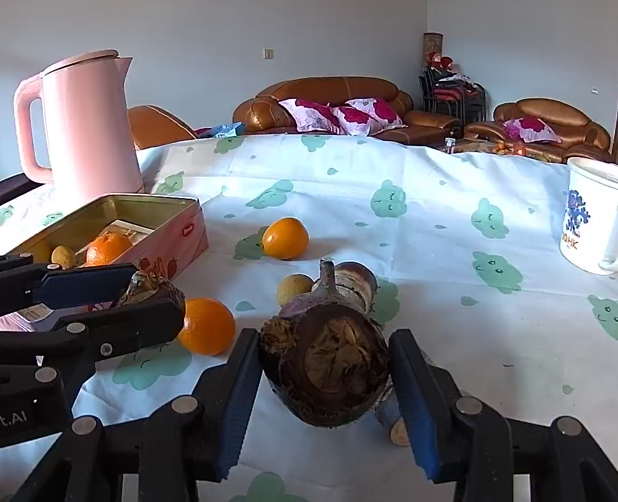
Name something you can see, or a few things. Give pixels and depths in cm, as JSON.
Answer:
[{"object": "white mug", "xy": [598, 213], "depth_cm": 23.5}, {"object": "pink kettle", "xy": [89, 128], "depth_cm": 37.8}]

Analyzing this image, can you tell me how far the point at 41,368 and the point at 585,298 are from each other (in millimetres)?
345

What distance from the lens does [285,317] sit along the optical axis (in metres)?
0.117

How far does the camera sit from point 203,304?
0.203 meters

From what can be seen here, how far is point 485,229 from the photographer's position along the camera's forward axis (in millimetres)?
348

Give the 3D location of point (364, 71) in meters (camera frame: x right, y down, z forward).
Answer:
(0.599, -1.972, 3.459)

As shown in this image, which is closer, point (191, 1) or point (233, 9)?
point (191, 1)

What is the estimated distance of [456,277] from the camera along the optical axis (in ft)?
0.874

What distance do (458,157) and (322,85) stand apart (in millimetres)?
2863

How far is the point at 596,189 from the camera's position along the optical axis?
23.0 centimetres

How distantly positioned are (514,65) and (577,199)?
4.223m

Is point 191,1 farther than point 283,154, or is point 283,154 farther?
point 191,1

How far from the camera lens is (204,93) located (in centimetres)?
250.5

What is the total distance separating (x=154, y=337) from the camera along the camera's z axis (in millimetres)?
128

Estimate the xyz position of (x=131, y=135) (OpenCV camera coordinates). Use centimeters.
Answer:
(-26.3, -16.8, 44.8)

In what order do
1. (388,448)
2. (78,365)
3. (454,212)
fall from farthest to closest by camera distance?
(454,212) > (388,448) > (78,365)

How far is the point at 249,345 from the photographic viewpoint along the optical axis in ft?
0.358

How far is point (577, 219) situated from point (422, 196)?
0.613 feet
